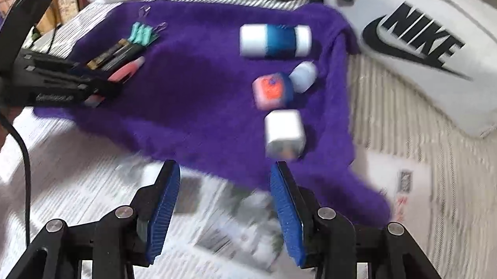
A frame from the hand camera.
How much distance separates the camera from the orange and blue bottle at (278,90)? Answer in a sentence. Measured from the camera, the orange and blue bottle at (278,90) is 21.3 cm away.
